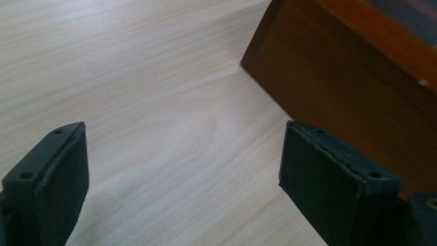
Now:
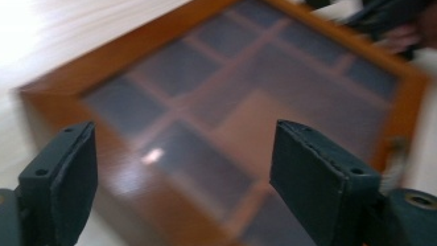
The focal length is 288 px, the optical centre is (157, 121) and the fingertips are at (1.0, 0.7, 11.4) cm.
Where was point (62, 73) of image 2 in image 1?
out of view
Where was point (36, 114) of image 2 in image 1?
[313, 4]
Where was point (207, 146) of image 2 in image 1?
out of view
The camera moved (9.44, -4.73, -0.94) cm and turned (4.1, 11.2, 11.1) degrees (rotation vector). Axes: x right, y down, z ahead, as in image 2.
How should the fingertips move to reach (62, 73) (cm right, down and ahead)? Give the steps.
Same point in image 1: out of view, so can't triangulate
Depth ≈ 17.1 cm
Right of the camera = (x − centre x) × depth / focal length = (62 − 157) × 17.1 / 288 = -5.6 cm
Down from the camera = (y − centre y) × depth / focal length = (73 − 121) × 17.1 / 288 = -2.9 cm
Offset = (right, down, depth) − fingertips = (-5.6, -2.9, 17.1) − (1.0, 0.7, 11.4) = (-6.6, -3.6, 5.7) cm
Between the fingers? no
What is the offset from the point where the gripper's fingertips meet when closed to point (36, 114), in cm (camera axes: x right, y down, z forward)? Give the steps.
Same point in image 1: (313, 4)
Lens distortion: small
Without the rotation = (313, 4) rotated by (-4.1, -11.2, -11.1) degrees = (223, 15)
Parallax in x = 223 − 36 = 187 px
Pixels from centre = 223 − 157 = 66 px
Depth = (focal length × move right − pixels from centre × move ahead) / parallax = (288 × 9.44 − 66 × (-0.94)) / 187 = (2718.72 − (-62.04)) / 187 = 2780.76 / 187 = 14.9 cm
Right of the camera = (x − centre x) × depth / focal length = (36 − 157) × 14.9 / 288 = -6.3 cm
Down from the camera = (y − centre y) × depth / focal length = (114 − 121) × 14.9 / 288 = -0.4 cm
Offset = (right, down, depth) − fingertips = (-6.3, -0.4, 14.9) − (1.0, 0.7, 11.4) = (-7.3, -1.1, 3.5) cm
Between the fingers? no
